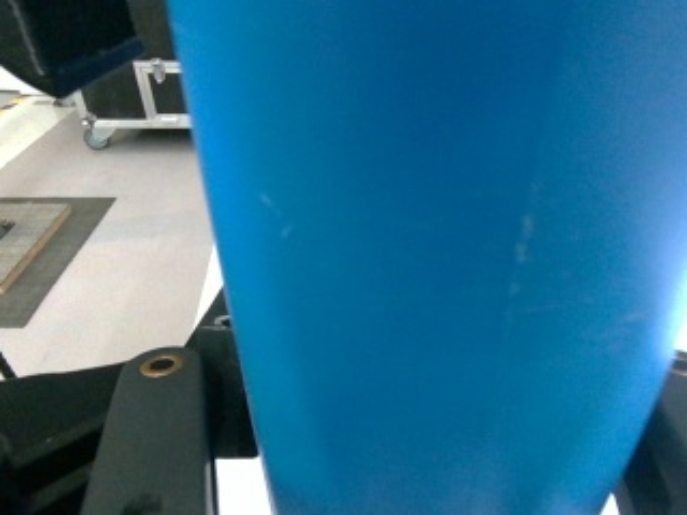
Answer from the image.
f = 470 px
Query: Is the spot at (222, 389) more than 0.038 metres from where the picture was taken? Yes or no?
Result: yes
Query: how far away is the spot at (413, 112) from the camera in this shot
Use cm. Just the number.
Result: 3.6
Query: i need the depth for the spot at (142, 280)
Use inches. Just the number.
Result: 52.1
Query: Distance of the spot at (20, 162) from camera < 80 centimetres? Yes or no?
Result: no
